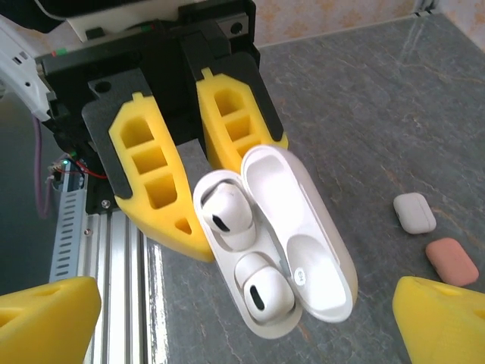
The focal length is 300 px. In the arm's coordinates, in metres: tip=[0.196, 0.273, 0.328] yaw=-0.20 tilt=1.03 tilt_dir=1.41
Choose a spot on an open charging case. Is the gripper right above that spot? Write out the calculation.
Open charging case: pixel (307, 220)
Where the gripper would land: (246, 291)
Error right in the picture ≈ 0.019 m
Error up in the picture ≈ 0.018 m
Picture right, in the arm's axes = (cos(yaw), sin(yaw)) = (cos(-0.20), sin(-0.20)) = (0.980, -0.199)
Picture up, in the arm's axes = (-sin(yaw), cos(yaw)) = (0.199, 0.980)
Move = error right · picture right + error up · picture up = 0.019 · (0.980, -0.199) + 0.018 · (0.199, 0.980) = (0.022, 0.014) m
Target = tip + move = (0.196, 0.273) + (0.022, 0.014) = (0.218, 0.287) m
Length of the move = √(0.022² + 0.014²) = 0.026 m
Lined up (within 0.02 m)? 0.026 ≥ 0.02, so no
